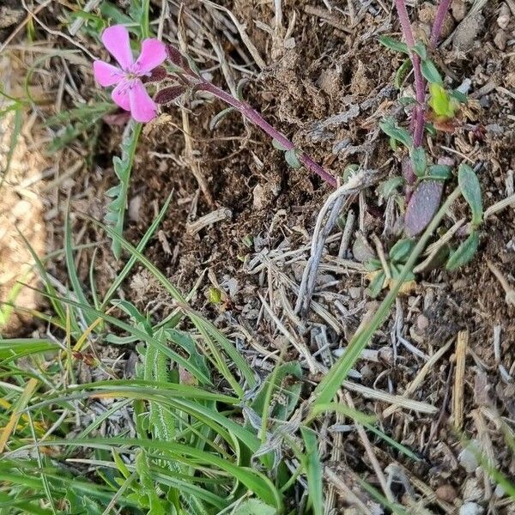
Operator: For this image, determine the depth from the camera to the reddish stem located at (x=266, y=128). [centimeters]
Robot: approx. 15.9 cm
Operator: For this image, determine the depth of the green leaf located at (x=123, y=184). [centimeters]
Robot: approx. 17.9 cm
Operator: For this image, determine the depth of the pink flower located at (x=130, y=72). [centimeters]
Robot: approx. 15.7 cm
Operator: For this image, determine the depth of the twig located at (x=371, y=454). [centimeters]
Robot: approx. 15.3 cm
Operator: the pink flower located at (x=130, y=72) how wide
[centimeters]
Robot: approx. 1.6 cm
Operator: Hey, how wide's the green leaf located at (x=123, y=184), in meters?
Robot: approx. 0.003 m
